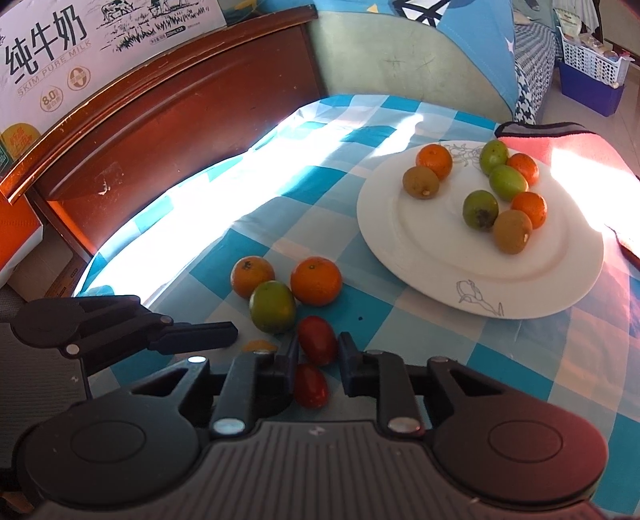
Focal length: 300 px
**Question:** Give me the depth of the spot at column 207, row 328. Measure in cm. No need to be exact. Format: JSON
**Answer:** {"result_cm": 17}

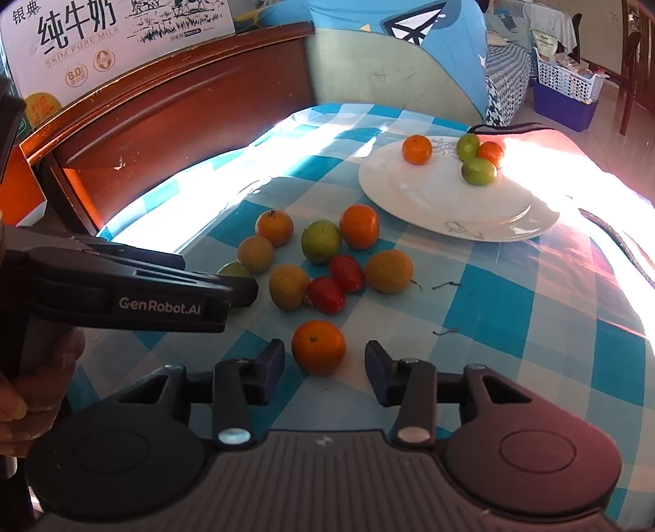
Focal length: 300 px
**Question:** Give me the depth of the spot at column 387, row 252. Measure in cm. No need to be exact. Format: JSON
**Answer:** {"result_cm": 19}

